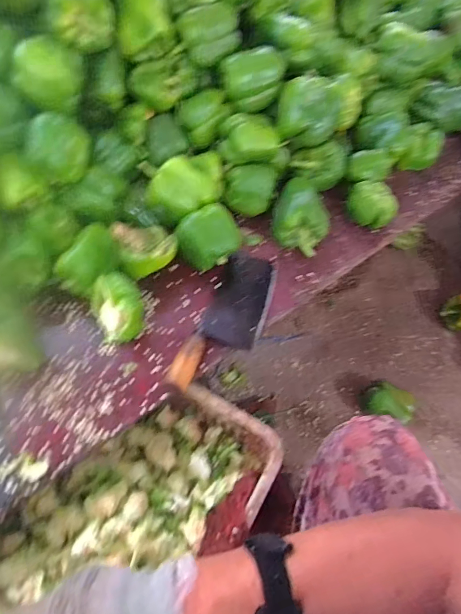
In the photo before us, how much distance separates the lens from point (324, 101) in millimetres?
690

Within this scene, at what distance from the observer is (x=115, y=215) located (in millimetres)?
690

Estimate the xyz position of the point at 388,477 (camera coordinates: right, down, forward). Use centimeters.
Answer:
(14.5, 15.7, 37.2)

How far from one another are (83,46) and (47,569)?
0.742 meters

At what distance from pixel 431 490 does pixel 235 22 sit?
2.382 ft

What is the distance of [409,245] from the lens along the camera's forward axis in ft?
3.993

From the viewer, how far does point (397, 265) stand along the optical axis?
1.104 meters

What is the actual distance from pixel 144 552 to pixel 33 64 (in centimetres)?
69.6

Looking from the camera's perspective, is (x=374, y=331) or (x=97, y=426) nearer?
(x=97, y=426)

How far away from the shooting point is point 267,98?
708mm

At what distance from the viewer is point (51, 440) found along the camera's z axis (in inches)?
20.49

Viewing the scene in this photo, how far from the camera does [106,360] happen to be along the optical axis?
588mm

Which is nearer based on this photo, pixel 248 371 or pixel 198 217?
pixel 198 217

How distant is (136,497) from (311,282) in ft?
1.394

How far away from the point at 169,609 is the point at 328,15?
925 millimetres

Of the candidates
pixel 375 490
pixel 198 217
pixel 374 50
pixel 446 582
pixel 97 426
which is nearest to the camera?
pixel 446 582

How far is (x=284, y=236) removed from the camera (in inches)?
27.61

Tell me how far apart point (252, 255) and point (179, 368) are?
9.76 inches

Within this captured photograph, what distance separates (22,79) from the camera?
60.7 centimetres

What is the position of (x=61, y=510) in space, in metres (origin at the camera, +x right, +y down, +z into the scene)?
(-0.232, 0.280, 0.548)

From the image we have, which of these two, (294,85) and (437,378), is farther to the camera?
(437,378)

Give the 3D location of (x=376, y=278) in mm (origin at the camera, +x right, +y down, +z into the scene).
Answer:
(382, -73, 1083)

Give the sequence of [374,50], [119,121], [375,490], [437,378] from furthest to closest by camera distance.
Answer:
1. [437,378]
2. [374,50]
3. [119,121]
4. [375,490]
